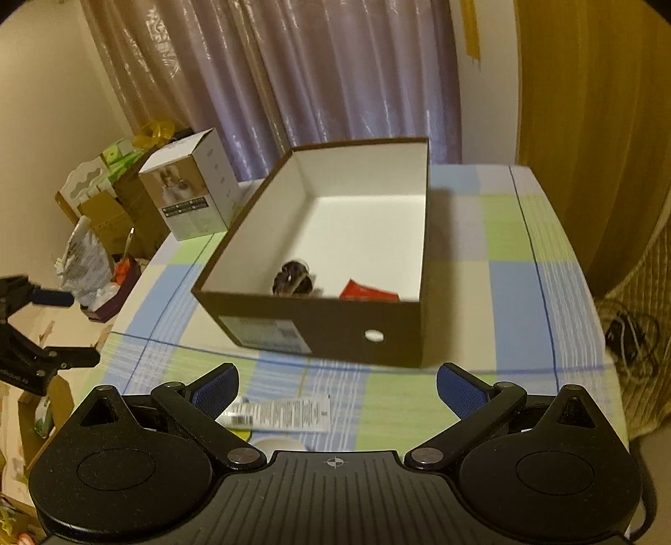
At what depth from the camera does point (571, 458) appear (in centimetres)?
4.5

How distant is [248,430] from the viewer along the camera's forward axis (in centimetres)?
31.2

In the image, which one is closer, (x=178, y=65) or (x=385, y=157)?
(x=385, y=157)

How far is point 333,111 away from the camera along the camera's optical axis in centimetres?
131.3

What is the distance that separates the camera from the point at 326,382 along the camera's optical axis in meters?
0.34

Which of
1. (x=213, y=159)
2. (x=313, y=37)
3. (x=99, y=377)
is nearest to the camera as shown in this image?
(x=99, y=377)

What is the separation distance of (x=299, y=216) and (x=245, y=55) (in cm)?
111.2

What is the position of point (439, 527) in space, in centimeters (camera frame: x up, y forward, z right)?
(-3.8, 3.7, 1.7)

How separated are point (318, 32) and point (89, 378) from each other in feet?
4.73

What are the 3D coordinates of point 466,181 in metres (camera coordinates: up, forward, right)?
(0.204, 0.529, 0.249)

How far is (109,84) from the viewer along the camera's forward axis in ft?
3.90

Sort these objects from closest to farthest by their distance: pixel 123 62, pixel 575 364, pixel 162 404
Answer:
pixel 162 404 → pixel 575 364 → pixel 123 62

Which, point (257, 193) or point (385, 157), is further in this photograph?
point (385, 157)

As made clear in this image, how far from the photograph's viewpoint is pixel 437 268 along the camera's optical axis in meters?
0.41

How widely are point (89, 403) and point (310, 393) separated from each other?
0.29 meters

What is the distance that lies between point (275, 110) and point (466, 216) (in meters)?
1.20

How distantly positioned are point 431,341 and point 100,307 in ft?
3.63

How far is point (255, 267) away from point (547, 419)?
0.41 m

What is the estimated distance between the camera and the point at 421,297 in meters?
0.25

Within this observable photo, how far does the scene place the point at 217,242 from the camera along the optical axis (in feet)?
1.86

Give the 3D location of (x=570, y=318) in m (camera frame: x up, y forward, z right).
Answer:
(-0.036, 0.309, 0.293)

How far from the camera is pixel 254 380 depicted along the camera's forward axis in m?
0.36

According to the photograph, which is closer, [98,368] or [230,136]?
[98,368]
